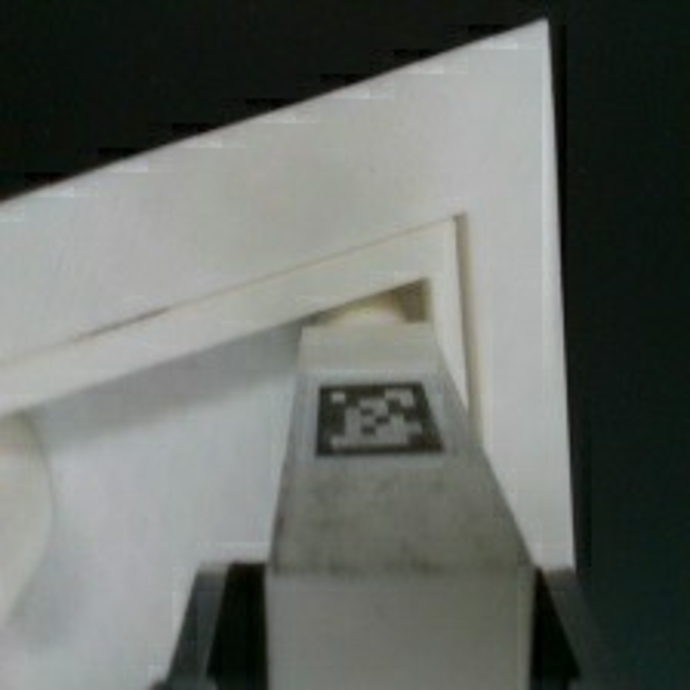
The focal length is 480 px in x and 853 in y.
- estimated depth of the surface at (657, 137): 14 centimetres
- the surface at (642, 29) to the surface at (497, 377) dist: 7 centimetres
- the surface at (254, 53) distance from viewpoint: 13 centimetres
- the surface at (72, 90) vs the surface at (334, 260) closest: the surface at (334, 260)
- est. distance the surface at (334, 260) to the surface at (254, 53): 4 centimetres
